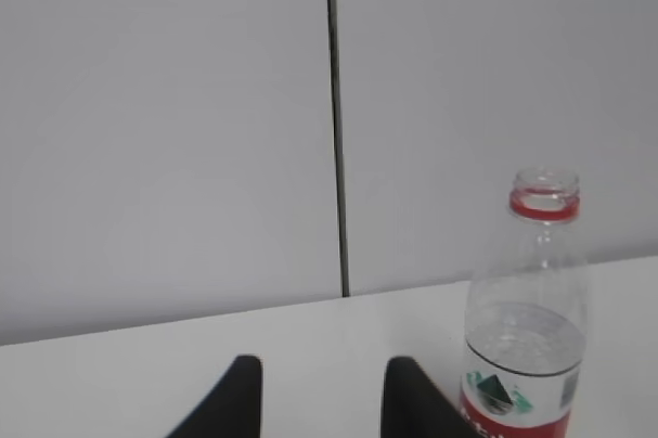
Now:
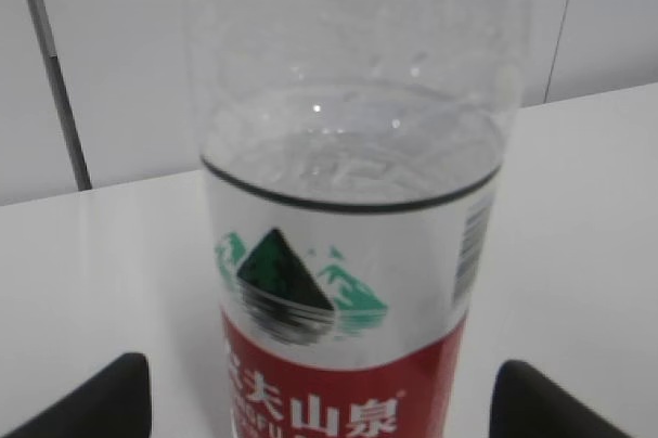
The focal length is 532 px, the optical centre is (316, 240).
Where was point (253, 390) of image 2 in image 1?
[475, 430]
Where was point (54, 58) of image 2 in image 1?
[343, 221]
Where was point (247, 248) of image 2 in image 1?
[482, 378]
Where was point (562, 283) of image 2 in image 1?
[657, 401]
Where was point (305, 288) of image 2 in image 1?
[503, 396]
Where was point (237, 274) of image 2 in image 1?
[477, 386]
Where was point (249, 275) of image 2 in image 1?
[482, 387]
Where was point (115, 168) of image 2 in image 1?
[364, 284]
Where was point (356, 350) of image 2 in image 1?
[520, 420]
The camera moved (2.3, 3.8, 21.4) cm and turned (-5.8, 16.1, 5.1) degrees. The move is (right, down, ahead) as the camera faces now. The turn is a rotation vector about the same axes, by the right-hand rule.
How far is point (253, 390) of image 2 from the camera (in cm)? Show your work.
Match in image 1: (475, 430)
Lens distortion: small
With the camera's turn undone = (475, 430) rotated by (5.8, -16.1, -5.1) degrees = (331, 357)
Parallax in x = 331 - 253 = 78 px
Pixels from centre = 331 - 316 = 15 px
Depth = (focal length · move right - pixels from centre · move ahead) / parallax = (532 · 2.3 - 15 · 21.4) / 78 = (1223.6 - 321) / 78 = 902.6 / 78 = 11.6 cm
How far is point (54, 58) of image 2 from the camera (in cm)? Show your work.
Match in image 1: (343, 221)
Lens distortion: small
With the camera's turn undone = (343, 221) rotated by (5.8, -16.1, -5.1) degrees = (187, 170)
Parallax in x = 187 - 54 = 133 px
Pixels from centre = 187 - 316 = -129 px
Depth = (focal length · move right - pixels from centre · move ahead) / parallax = (532 · 2.3 - (-129) · 21.4) / 133 = (1223.6 - (-2760.6)) / 133 = 3984.2 / 133 = 30.0 cm
